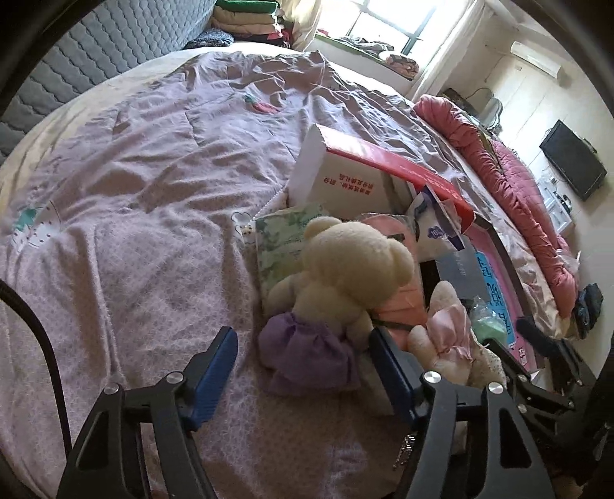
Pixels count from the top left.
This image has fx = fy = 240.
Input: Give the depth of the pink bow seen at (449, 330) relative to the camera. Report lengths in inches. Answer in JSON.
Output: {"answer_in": 4.3}
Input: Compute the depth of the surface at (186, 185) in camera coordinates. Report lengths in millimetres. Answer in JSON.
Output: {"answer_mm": 178}
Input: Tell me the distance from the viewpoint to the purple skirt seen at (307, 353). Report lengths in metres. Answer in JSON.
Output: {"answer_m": 0.107}
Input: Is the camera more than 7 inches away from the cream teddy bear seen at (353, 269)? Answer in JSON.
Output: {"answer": false}
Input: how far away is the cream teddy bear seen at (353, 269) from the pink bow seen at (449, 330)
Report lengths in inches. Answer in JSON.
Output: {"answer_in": 2.6}
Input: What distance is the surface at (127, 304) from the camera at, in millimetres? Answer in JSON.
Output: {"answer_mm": 110}
